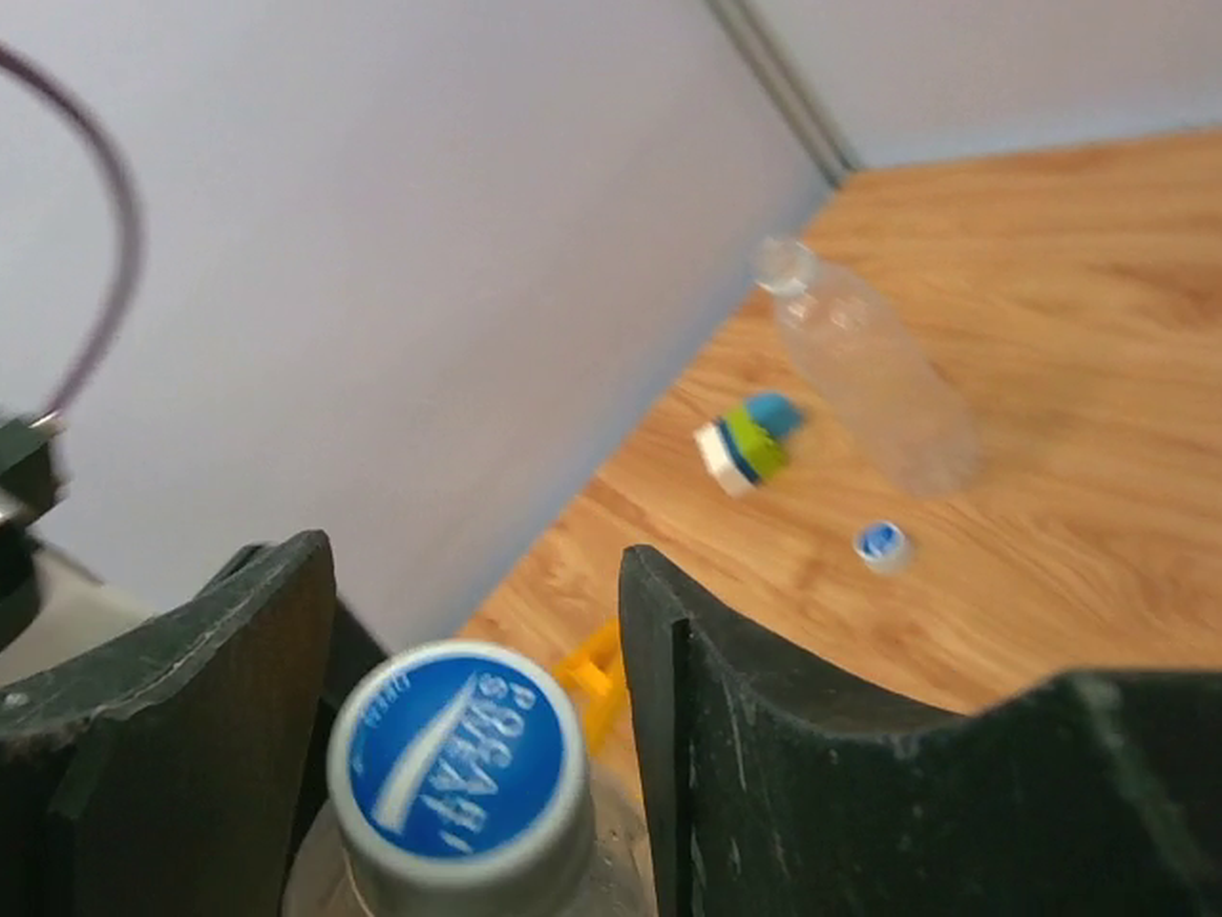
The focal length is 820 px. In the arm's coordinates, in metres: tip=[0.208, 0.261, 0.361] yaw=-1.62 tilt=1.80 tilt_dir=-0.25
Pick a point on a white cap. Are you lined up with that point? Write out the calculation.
White cap: pixel (881, 543)
Spot straight below the gripper: below the image
Error right in the image ≈ 0.023 m
Error up in the image ≈ 0.293 m
Image right, in the arm's axes = (cos(yaw), sin(yaw)) = (cos(-1.62), sin(-1.62)) = (-0.049, -0.999)
Image up, in the arm's axes = (-sin(yaw), cos(yaw)) = (0.999, -0.049)
Move = error right × image right + error up × image up = 0.023 × (-0.049, -0.999) + 0.293 × (0.999, -0.049) = (0.292, -0.037) m
New position = tip + move = (0.208, 0.261) + (0.292, -0.037) = (0.500, 0.224) m
Length of the move = √(0.292² + (-0.037)²) = 0.294 m
Lined up (within 0.02 m)? 0.294 ≥ 0.02, so no
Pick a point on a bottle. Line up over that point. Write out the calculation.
Bottle: pixel (860, 362)
Spot straight below the gripper: below the image
Error right in the image ≈ 0.076 m
Error up in the image ≈ 0.309 m
Image right, in the arm's axes = (cos(yaw), sin(yaw)) = (cos(-1.62), sin(-1.62)) = (-0.049, -0.999)
Image up, in the arm's axes = (-sin(yaw), cos(yaw)) = (0.999, -0.049)
Move = error right × image right + error up × image up = 0.076 × (-0.049, -0.999) + 0.309 × (0.999, -0.049) = (0.305, -0.091) m
New position = tip + move = (0.208, 0.261) + (0.305, -0.091) = (0.513, 0.170) m
Length of the move = √(0.305² + (-0.091)²) = 0.318 m
Lined up before the move (within 0.02 m)? 0.318 ≥ 0.02, so no
